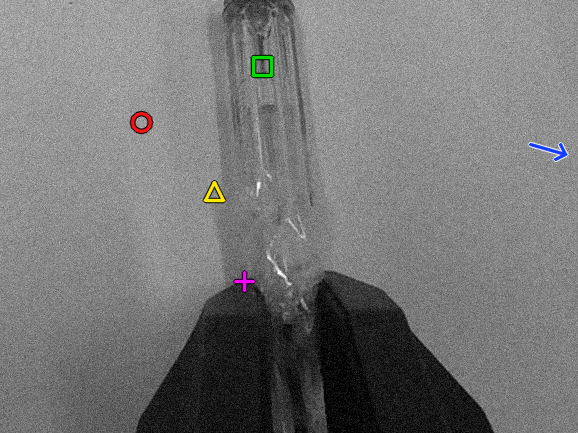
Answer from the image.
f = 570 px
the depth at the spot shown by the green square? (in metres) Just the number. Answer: 0.107
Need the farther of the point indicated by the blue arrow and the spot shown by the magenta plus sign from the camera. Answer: point indicated by the blue arrow
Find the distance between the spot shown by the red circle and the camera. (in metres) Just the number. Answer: 0.112
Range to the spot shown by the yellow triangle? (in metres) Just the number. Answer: 0.109
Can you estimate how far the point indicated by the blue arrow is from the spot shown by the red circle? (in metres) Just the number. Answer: 0.087
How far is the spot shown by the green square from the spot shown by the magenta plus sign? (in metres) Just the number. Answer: 0.040
